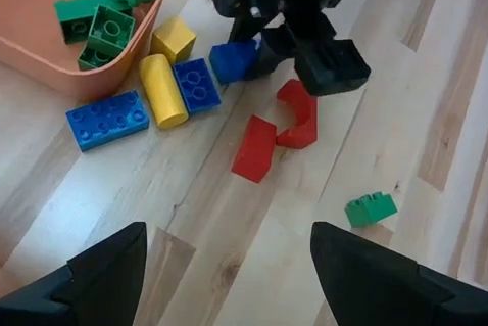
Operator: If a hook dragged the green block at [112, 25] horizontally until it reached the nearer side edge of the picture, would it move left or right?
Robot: left
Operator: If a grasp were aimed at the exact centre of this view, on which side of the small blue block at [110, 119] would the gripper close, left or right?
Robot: right
